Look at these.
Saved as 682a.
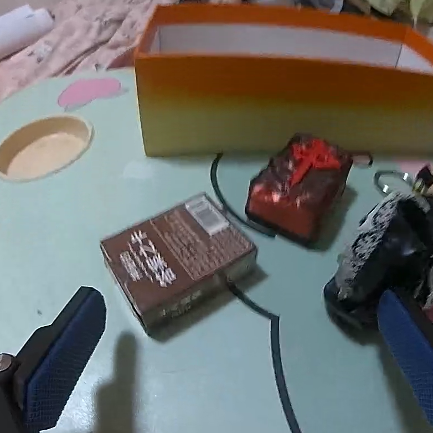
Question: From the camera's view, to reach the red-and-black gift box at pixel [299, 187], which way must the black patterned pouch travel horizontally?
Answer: left

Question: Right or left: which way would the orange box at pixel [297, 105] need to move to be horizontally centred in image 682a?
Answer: left

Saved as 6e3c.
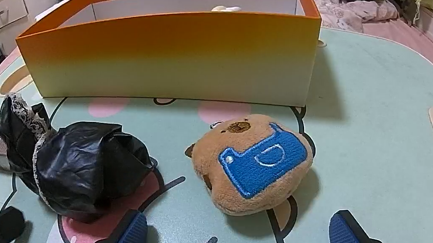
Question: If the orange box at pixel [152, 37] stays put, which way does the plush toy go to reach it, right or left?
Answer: left

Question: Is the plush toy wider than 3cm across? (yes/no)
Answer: yes

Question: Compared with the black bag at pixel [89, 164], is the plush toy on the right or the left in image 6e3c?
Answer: right

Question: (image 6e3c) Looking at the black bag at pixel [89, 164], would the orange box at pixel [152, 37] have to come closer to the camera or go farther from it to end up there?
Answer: closer

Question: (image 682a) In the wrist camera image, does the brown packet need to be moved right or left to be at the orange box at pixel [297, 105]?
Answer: right

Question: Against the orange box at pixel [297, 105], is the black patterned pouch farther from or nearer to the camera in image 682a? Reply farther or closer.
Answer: closer

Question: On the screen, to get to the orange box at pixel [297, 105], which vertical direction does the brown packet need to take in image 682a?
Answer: up

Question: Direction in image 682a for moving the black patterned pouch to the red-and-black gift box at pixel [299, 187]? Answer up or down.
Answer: up

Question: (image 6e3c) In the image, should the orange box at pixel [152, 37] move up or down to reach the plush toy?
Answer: down

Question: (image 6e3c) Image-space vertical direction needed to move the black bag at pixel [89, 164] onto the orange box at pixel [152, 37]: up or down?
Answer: up

